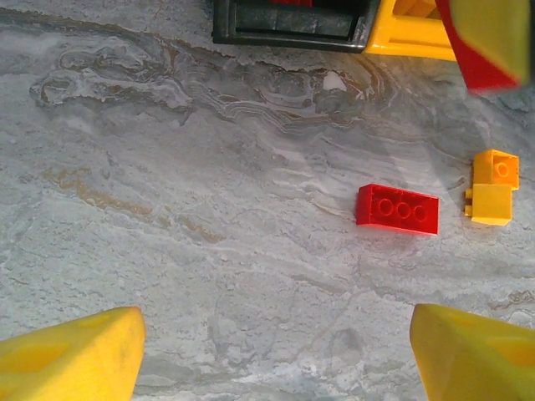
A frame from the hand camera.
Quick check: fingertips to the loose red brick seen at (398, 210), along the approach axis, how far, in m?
about 0.163 m

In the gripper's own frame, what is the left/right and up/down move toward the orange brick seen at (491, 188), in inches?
7.5 in to the right, then 1.6 in down

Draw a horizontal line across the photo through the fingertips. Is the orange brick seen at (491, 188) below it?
no

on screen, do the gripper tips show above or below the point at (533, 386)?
above

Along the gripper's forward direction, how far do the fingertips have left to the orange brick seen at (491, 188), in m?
about 0.196 m

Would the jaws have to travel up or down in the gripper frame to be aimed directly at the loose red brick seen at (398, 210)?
down

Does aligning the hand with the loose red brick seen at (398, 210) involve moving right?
yes

